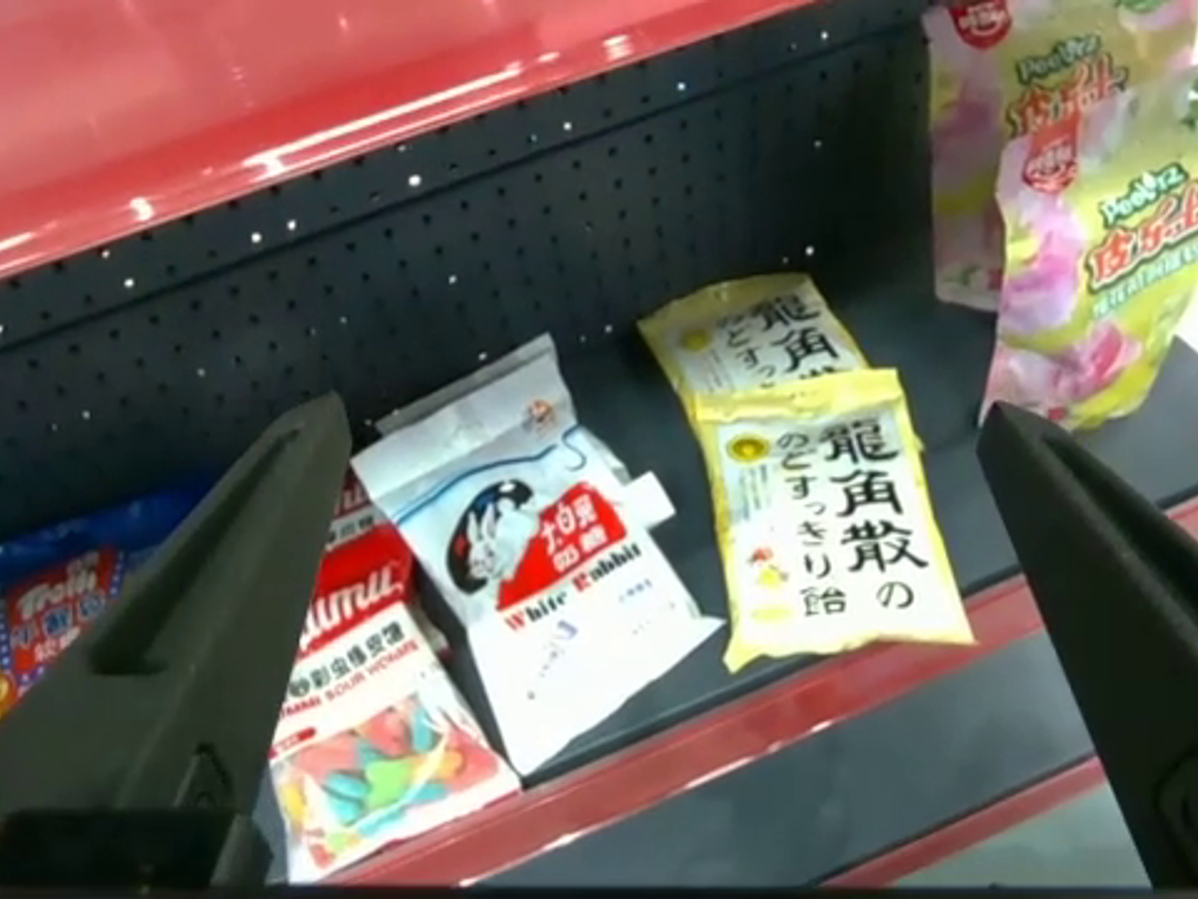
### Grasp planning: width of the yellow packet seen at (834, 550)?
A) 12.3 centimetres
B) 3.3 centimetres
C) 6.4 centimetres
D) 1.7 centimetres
A

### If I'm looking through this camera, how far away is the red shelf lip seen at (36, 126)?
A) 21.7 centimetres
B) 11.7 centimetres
B

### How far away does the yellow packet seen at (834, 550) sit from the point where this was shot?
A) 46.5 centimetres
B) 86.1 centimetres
A

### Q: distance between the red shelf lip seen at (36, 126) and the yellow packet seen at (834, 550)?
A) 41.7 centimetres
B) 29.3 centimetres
A

